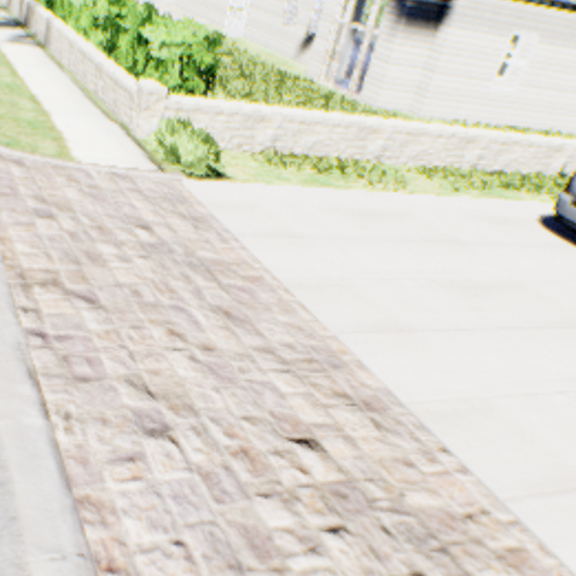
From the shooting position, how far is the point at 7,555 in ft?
12.3

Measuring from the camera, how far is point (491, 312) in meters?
9.16

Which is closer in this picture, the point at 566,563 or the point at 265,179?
the point at 566,563

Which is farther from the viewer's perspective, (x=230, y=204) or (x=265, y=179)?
(x=265, y=179)

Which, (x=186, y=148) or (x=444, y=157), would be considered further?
(x=444, y=157)

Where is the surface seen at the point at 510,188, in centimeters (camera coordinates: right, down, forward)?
(437, -193, 1575)

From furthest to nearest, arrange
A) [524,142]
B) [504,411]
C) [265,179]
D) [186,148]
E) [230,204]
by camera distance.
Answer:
[524,142]
[265,179]
[186,148]
[230,204]
[504,411]

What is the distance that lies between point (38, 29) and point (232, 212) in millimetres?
12671

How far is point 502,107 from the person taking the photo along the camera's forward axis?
22.9 metres

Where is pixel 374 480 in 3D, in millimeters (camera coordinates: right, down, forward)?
(612, 1461, 5393)

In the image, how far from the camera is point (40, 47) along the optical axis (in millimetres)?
18321

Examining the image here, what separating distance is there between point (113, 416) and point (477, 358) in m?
4.23

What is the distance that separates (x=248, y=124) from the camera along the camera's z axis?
526 inches

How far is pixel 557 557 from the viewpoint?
5.22 m

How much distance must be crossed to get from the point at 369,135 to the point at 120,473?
11.3 meters

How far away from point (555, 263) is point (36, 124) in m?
8.54

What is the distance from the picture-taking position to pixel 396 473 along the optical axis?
5.56 metres

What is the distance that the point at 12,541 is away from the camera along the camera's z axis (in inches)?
152

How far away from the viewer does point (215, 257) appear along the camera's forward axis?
8574 millimetres

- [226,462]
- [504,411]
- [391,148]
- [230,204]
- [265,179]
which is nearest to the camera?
[226,462]

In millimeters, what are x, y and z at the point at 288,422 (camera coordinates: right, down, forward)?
(-29, 1109, 5741)

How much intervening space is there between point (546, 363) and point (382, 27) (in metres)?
15.2

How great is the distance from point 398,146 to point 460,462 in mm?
10174
